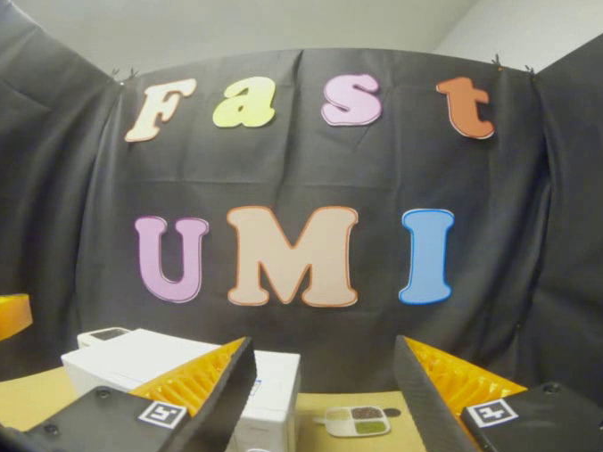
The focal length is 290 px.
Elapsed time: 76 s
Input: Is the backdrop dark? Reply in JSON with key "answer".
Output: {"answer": "yes"}
Input: the depth at the spot at pixel [205, 243]?
Output: 827 millimetres
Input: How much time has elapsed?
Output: 76 seconds
Input: Give the depth of the spot at pixel [371, 197] relative to the camera.
Output: 789 millimetres
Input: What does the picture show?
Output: A two-fingered gripper with orange inserts faces a white box-like object and a small divided tray on a table, in front of a black curtain with colorful letters.
Input: Which is nearer in depth, the small divided tray located at [358, 421] or the point located at [268, 418]?
Output: the point located at [268, 418]
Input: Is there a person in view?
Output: No, nobody is in view.
